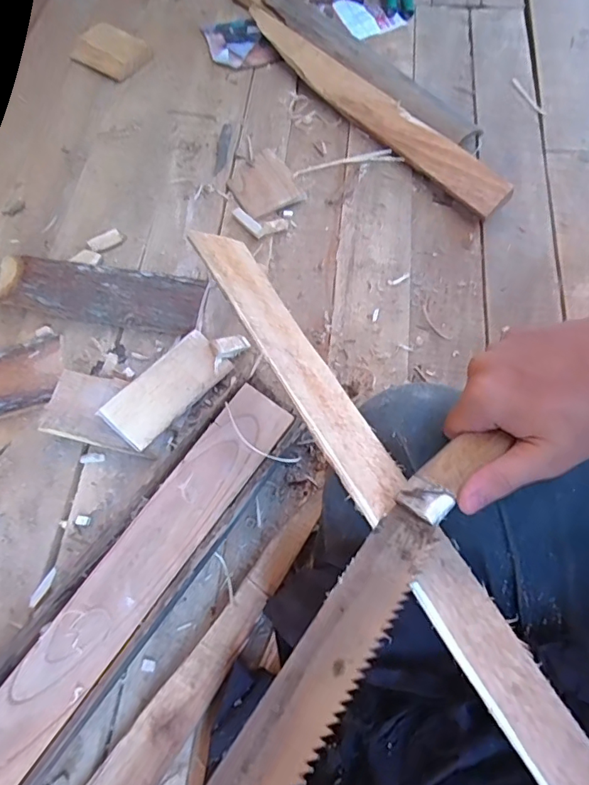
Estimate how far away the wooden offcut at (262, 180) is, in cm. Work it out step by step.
Opposite edges: (236, 202), (291, 171)
Physical span ≈ 8.6 cm
Apparent span = √((291 − 236)² + (202 − 171)²) = 63 px
Focal length ≈ 490 px
Depth = focal length × physical span ÷ apparent span = 490 × 8.6 ÷ 63 = 66.9 cm
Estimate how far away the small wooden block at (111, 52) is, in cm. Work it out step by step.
Opposite edges: (79, 36), (142, 66)
Physical span ≈ 11.6 cm
Apparent span = √((142 − 79)² + (66 − 36)²) = 70 px
Depth = focal length × physical span ÷ apparent span = 490 × 11.6 ÷ 70 = 81.2 cm
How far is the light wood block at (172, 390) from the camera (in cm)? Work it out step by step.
Opposite edges: (116, 433), (211, 346)
Physical span ≈ 13.8 cm
Apparent span = √((211 − 116)² + (433 − 346)²) = 129 px
Depth = focal length × physical span ÷ apparent span = 490 × 13.8 ÷ 129 = 52.4 cm
